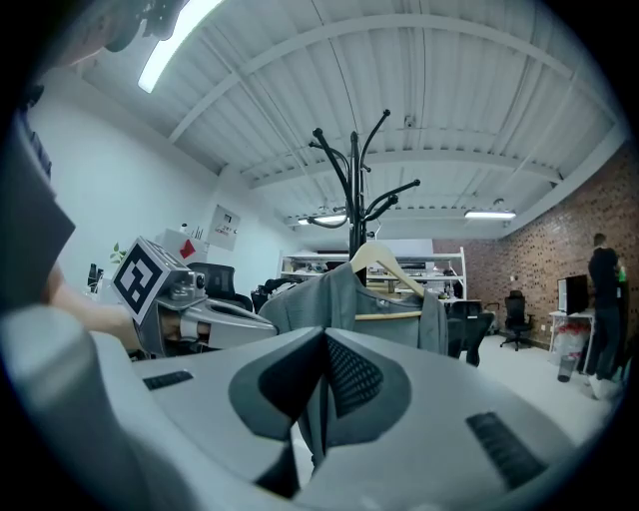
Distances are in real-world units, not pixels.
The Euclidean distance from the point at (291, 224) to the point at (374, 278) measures 2.280 m.
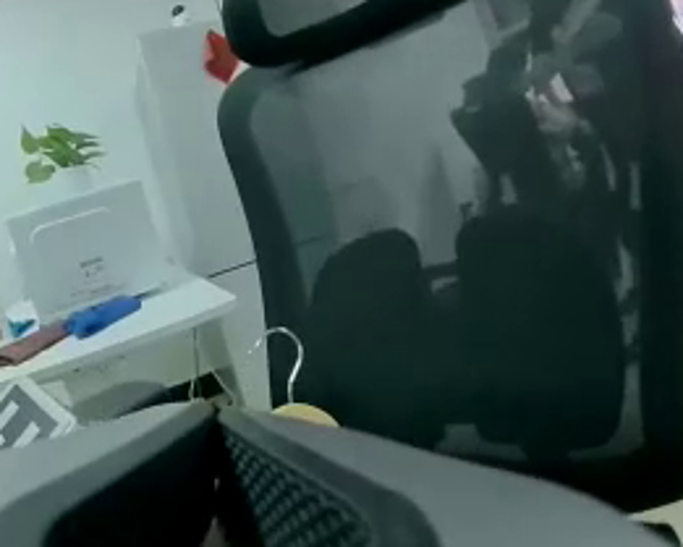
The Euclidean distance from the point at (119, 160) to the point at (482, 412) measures 1.626 m.
